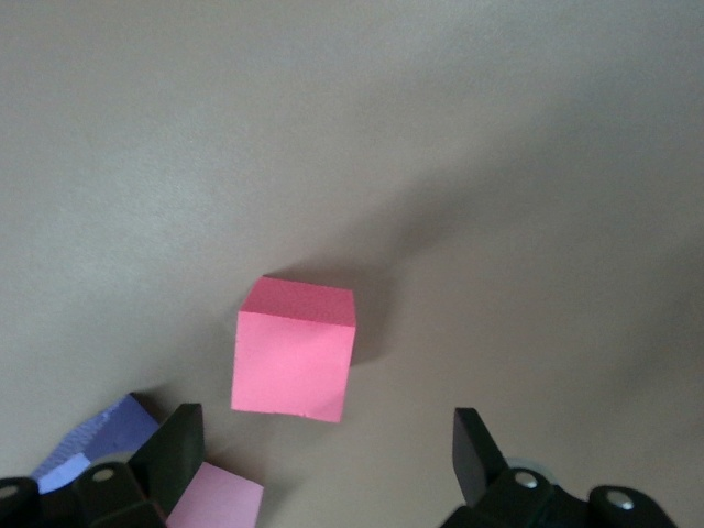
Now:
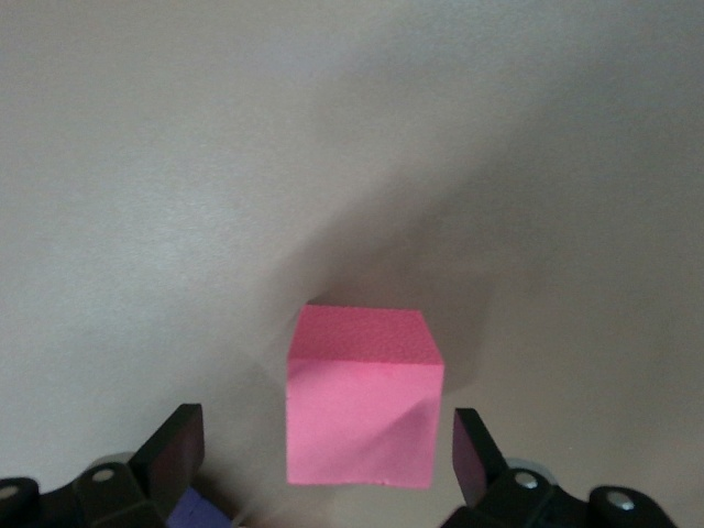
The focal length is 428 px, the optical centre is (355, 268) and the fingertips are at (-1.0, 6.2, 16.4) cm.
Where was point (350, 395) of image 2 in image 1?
[284, 344]
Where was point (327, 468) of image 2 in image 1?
[262, 399]
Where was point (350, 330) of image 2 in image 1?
[292, 297]
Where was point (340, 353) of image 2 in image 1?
[280, 311]
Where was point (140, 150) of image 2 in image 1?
[140, 139]
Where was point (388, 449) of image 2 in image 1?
[310, 388]
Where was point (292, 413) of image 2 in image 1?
[239, 353]
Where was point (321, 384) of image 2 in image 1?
[263, 333]
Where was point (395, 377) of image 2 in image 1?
[318, 333]
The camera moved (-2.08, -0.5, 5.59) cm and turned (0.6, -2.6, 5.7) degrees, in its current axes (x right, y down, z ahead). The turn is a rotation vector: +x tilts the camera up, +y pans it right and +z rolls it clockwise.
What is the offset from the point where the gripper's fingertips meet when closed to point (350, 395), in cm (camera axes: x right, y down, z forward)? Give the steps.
Match in image 1: (284, 344)
Lens distortion: small
Without the rotation = (284, 344) rotated by (-0.6, 2.6, -5.7) degrees = (312, 354)
Parallax in y = 354 - 395 = -41 px
Pixels from centre = 354 - 268 = 86 px
Depth = (focal length * move down - pixels from centre * move ahead) / parallax = (428 * (-0.5) - 86 * 5.59) / (-41) = (-214 - 480.74) / (-41) = -694.74 / (-41) = 16.9 cm
Right of the camera = (x - centre x) * depth / focal length = (350 - 355) * 16.9 / 428 = -0.2 cm
Down from the camera = (y - centre y) * depth / focal length = (395 - 268) * 16.9 / 428 = 5.0 cm
From the fingertips = (right, down, depth) - fingertips = (-0.2, 5.0, 16.9) - (-1.0, 6.2, 16.4) = (0.8, -1.2, 0.5) cm
Would the fingertips close on that exact spot? maybe
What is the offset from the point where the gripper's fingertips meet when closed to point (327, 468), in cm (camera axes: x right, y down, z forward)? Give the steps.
Match in image 1: (262, 399)
Lens distortion: small
Without the rotation = (262, 399) rotated by (-0.6, 2.6, -5.7) degrees = (295, 410)
Parallax in y = 410 - 468 = -58 px
Pixels from centre = 410 - 268 = 142 px
Depth = (focal length * move down - pixels from centre * move ahead) / parallax = (428 * (-0.5) - 142 * 5.59) / (-58) = (-214 - 793.78) / (-58) = -1007.78 / (-58) = 17.4 cm
Right of the camera = (x - centre x) * depth / focal length = (327 - 355) * 17.4 / 428 = -1.1 cm
Down from the camera = (y - centre y) * depth / focal length = (468 - 268) * 17.4 / 428 = 8.1 cm
From the fingertips = (right, down, depth) - fingertips = (-1.1, 8.1, 17.4) - (-1.0, 6.2, 16.4) = (-0.1, 1.9, 1.0) cm
Would the fingertips close on that exact spot? no
